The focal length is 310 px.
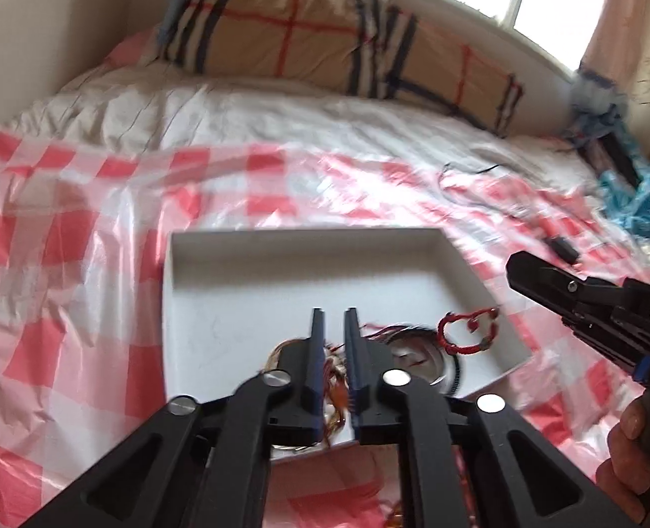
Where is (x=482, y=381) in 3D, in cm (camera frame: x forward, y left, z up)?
(23.9, -14.2, -10.9)

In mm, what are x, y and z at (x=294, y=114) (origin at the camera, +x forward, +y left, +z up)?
(613, 68, 323)

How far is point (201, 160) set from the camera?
38.1cm

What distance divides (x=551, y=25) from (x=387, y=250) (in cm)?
153.5

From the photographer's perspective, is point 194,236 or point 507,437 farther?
point 194,236

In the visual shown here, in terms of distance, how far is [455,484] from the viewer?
4.5 cm

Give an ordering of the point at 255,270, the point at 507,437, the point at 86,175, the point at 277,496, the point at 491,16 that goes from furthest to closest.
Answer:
the point at 491,16 > the point at 86,175 > the point at 255,270 > the point at 277,496 > the point at 507,437

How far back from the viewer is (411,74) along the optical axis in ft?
2.530

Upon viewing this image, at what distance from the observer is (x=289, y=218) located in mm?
349

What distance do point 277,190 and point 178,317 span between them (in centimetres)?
22.8

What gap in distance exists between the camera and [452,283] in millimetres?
322

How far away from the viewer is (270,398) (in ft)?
0.244

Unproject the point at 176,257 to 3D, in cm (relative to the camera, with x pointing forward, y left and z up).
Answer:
(24.2, 12.7, 0.4)

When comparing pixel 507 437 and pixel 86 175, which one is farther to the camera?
pixel 86 175

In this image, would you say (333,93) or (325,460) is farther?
(333,93)

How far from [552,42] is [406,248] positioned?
1509mm

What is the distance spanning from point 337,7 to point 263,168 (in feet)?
2.037

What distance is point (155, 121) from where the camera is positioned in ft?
1.503

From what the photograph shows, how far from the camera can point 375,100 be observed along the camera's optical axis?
772 mm

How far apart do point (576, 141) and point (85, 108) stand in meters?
1.760

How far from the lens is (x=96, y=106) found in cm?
41.8

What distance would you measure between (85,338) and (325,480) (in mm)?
188

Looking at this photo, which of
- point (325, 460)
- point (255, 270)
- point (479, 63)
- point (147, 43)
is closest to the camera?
point (325, 460)
